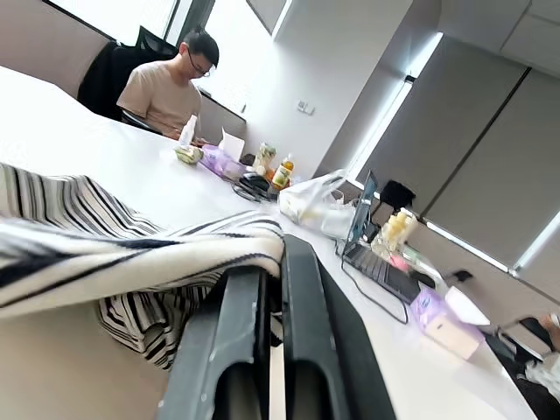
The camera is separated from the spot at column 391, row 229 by 106.8 cm.
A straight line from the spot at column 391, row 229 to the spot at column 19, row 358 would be 110.0 cm long.
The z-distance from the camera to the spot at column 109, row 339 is 19.9 cm.
